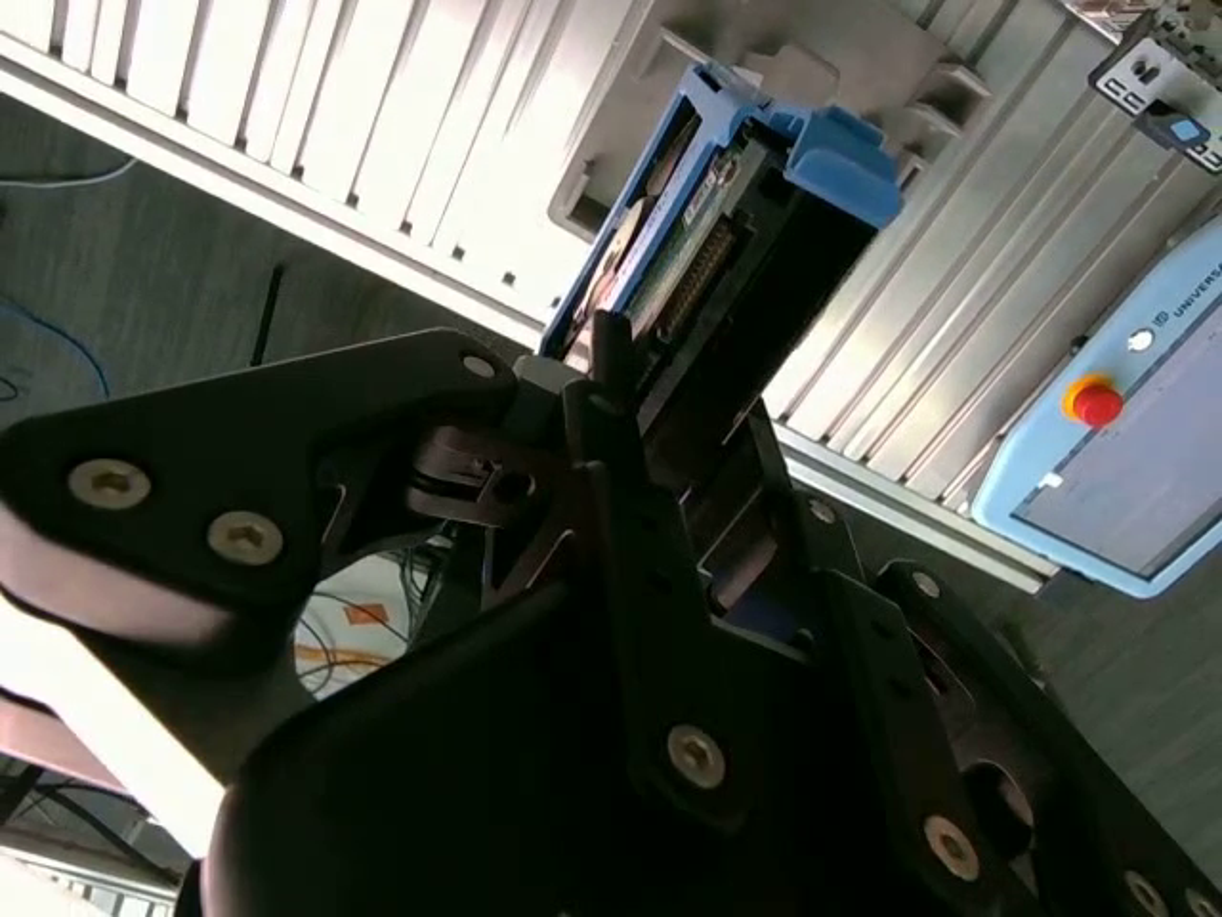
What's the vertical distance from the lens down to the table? 21.1 inches
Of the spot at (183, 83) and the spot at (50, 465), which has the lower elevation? The spot at (183, 83)
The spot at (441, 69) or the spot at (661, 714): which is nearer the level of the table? The spot at (441, 69)
